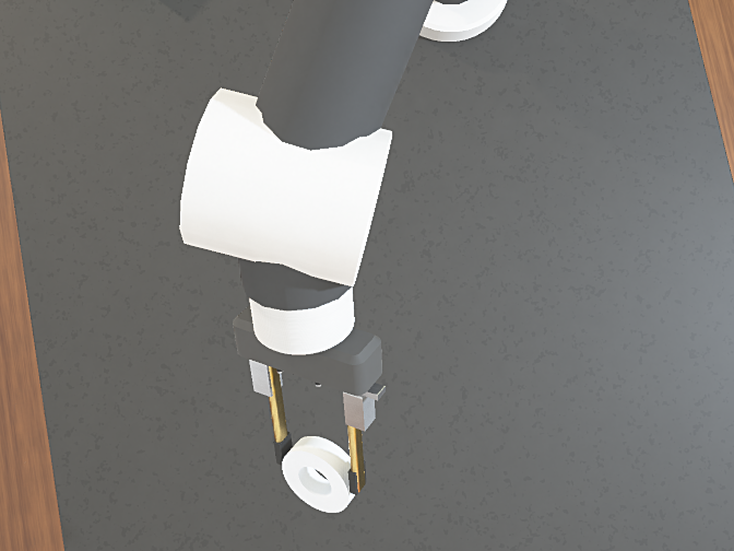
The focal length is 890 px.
Which has the larger distance to the camera, point column 401, row 100 or point column 287, row 304? -> point column 401, row 100
Point column 401, row 100 to point column 243, row 475, how far? Use centimeters. Leave out the unit. -> 43.3
Compare point column 472, row 1 with point column 223, row 173: which one is closer to the camera? -> point column 223, row 173
Give me the direct distance from point column 555, row 151 to point column 472, row 1. Use centimeters. Leave out the unit. -> 18.3
distance camera point column 490, row 115
Use centimeters. Leave out the unit. -> 97.1
Has point column 243, row 475 got more than 69 cm of space between it and the camera? True or false? -> true
Give the depth of point column 555, row 151 relative to the camera. Use centimeters. Leave out the unit. -> 96.7
